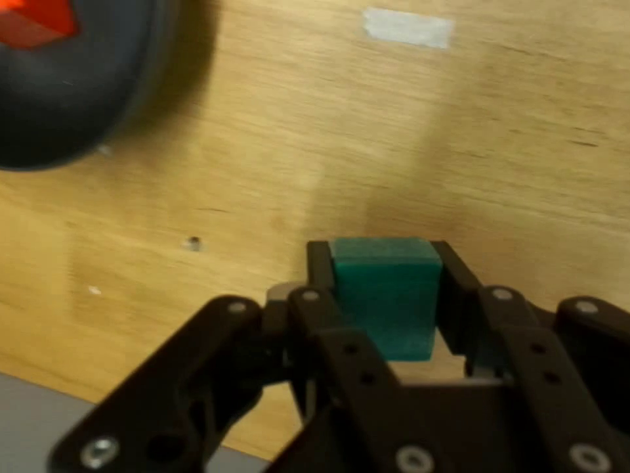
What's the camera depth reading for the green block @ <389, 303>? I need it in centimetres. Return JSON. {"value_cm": 15.0}
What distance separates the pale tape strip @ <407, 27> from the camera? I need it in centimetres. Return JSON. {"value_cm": 23.1}
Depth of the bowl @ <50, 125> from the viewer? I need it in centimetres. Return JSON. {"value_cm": 25.3}
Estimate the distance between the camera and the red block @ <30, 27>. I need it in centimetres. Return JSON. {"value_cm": 23.3}
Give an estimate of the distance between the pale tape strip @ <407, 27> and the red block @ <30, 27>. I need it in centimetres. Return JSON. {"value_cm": 18.4}
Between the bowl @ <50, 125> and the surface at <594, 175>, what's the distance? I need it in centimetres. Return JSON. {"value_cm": 27.8}
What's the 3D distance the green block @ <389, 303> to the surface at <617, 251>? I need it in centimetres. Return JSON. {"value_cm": 16.3}
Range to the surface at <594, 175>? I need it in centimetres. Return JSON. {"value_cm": 23.8}
